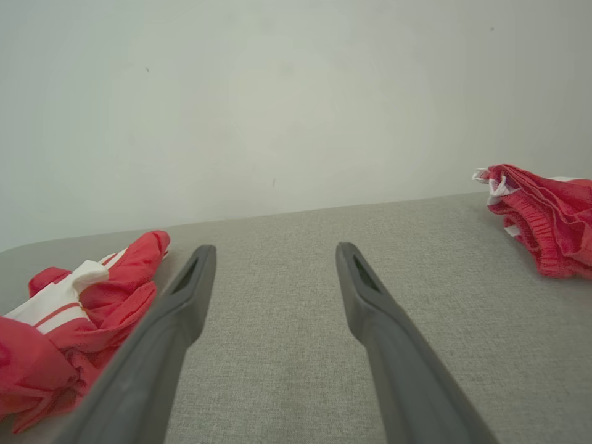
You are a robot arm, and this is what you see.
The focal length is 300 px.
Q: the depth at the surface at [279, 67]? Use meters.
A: approx. 0.545 meters
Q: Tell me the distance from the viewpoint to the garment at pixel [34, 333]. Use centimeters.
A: approx. 19.3 centimeters
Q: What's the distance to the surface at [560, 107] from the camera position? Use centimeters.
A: approx. 51.2 centimeters
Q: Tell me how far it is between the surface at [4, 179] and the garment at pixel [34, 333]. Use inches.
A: approx. 29.6 inches
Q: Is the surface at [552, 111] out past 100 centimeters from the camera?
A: no
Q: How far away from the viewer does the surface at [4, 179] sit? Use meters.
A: approx. 0.698 meters
